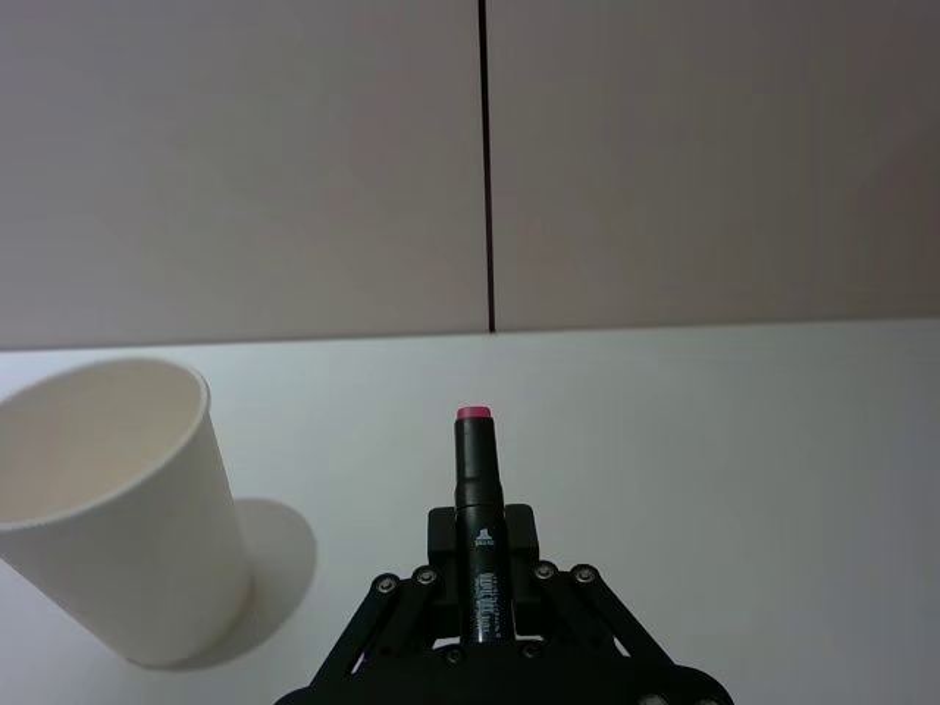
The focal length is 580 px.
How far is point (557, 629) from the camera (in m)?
0.13
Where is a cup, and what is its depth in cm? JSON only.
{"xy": [119, 522], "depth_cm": 18.9}
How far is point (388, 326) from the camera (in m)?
0.46
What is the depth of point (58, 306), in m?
0.45
